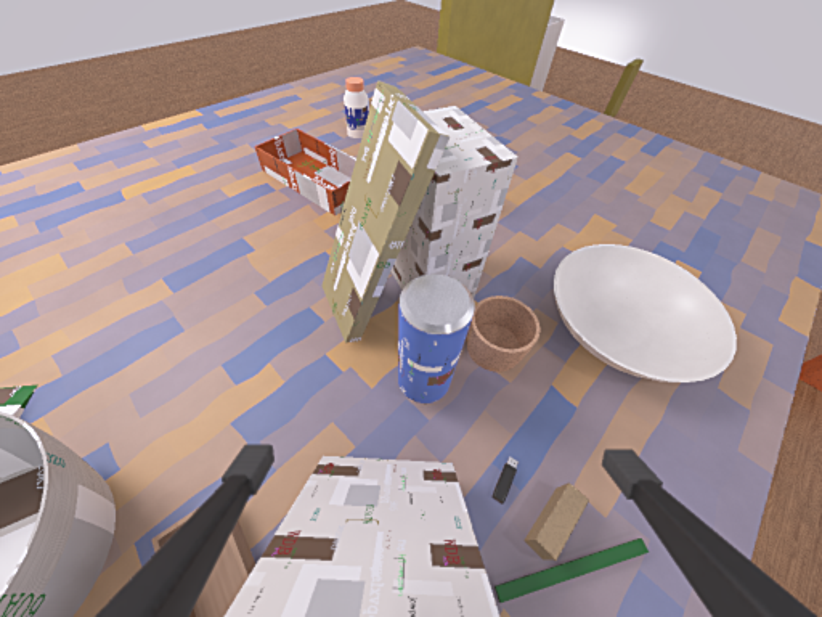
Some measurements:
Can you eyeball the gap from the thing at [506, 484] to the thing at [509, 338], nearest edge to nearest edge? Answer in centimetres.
Approx. 8.3 cm.

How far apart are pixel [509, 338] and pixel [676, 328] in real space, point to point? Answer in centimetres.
Approx. 19.2 cm.

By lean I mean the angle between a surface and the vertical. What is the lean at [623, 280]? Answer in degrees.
Approx. 49°.

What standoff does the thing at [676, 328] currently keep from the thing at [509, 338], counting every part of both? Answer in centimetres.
Approx. 2.9 cm.

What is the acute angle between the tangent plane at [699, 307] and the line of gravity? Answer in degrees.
Approx. 33°.

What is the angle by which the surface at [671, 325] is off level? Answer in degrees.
Approx. 36°.

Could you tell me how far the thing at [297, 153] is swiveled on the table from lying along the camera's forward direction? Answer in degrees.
Approx. 54°.

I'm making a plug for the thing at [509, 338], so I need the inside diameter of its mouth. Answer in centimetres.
Approx. 6.0 cm.

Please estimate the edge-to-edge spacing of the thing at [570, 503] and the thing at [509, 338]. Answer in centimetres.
Approx. 10.8 cm.

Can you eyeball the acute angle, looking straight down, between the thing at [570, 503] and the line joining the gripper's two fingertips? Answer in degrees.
Approx. 46°.

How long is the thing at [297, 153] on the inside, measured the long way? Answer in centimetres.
Approx. 17.2 cm.

